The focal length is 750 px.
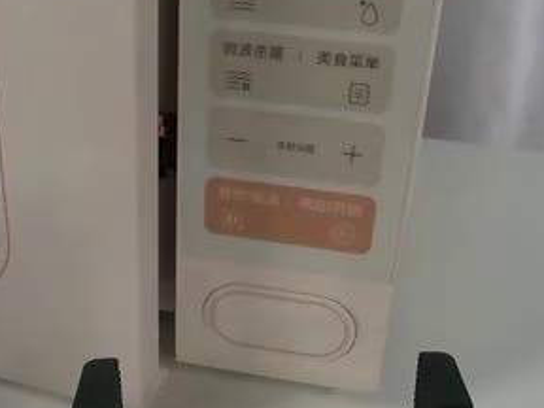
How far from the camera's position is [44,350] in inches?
11.09

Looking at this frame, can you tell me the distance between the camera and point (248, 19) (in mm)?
231

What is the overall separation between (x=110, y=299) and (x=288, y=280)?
6.4 cm

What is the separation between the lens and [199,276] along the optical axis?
283 millimetres

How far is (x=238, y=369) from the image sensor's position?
0.303m

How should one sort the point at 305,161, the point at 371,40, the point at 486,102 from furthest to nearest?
1. the point at 486,102
2. the point at 305,161
3. the point at 371,40

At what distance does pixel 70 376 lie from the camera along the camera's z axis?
0.937 feet

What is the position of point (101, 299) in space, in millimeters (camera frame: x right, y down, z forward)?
(-59, 33, 259)

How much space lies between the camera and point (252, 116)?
247 millimetres

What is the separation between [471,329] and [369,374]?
0.293 ft

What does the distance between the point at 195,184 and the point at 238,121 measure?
30mm

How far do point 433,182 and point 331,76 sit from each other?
26.8 centimetres

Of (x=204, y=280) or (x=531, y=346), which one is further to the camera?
(x=531, y=346)

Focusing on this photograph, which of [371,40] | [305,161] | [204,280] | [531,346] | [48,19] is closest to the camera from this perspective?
[48,19]

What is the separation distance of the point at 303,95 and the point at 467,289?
0.192 meters

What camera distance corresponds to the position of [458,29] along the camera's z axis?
58.4cm

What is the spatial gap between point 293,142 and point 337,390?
123 millimetres

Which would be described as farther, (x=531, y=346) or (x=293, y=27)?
(x=531, y=346)

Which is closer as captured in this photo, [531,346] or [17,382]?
[17,382]

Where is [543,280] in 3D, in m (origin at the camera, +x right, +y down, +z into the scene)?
(0.142, 0.039, 0.403)

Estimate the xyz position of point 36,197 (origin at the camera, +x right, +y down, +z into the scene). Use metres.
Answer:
(-0.078, -0.002, 0.243)

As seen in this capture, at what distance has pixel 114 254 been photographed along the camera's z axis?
0.810ft

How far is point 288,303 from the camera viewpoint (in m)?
0.282
